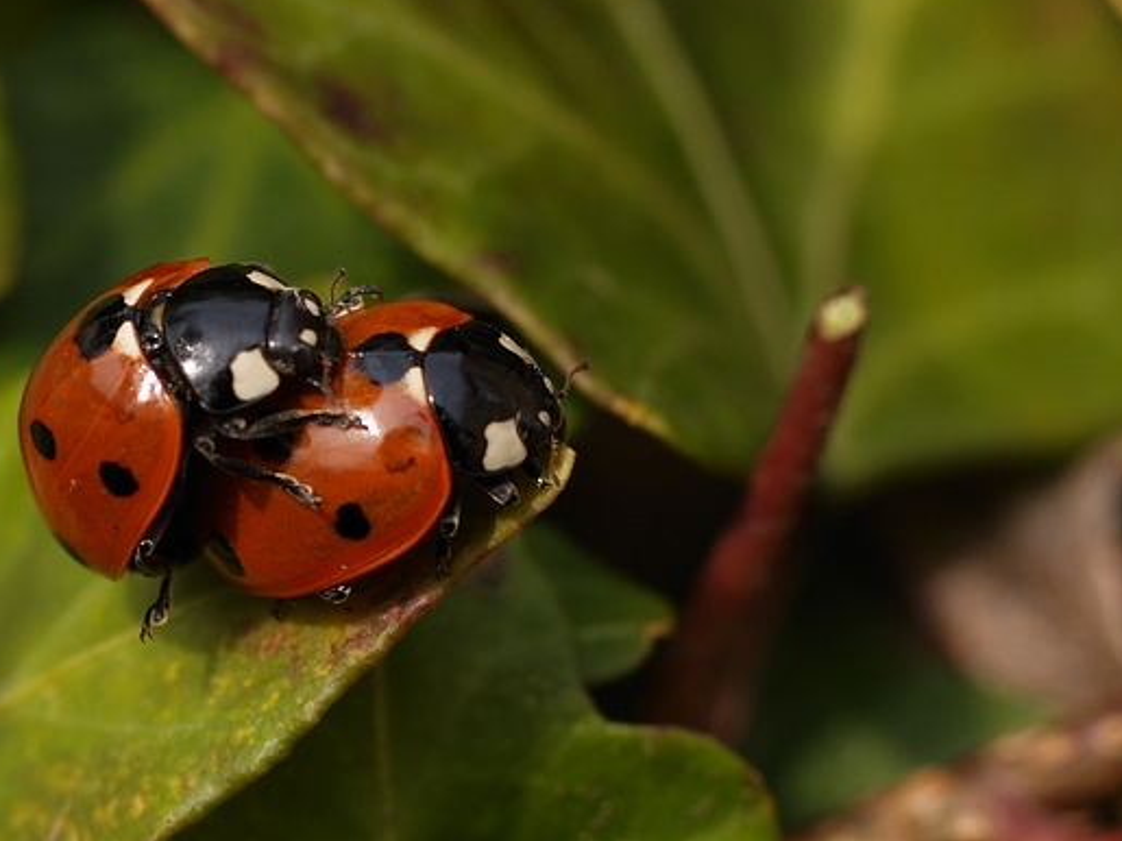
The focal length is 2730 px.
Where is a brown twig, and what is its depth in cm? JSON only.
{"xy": [759, 543], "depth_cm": 6.0}
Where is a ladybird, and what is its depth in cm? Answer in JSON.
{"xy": [166, 404], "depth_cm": 5.6}
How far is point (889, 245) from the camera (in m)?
0.078
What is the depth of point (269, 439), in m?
0.056
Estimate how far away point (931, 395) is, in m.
0.075
